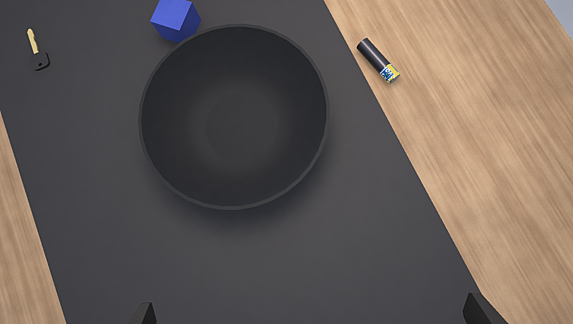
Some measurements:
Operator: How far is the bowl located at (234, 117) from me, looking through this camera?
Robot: 0.379 meters.
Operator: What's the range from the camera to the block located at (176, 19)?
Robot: 0.371 meters.
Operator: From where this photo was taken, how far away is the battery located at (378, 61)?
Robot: 0.370 meters.
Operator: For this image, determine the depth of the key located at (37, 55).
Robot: 0.408 meters.
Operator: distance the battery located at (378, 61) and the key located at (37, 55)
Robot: 0.358 meters.
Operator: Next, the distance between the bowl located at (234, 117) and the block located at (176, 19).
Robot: 0.110 meters.
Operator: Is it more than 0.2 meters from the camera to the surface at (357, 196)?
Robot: Yes.
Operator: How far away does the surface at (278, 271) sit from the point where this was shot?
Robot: 0.352 meters.
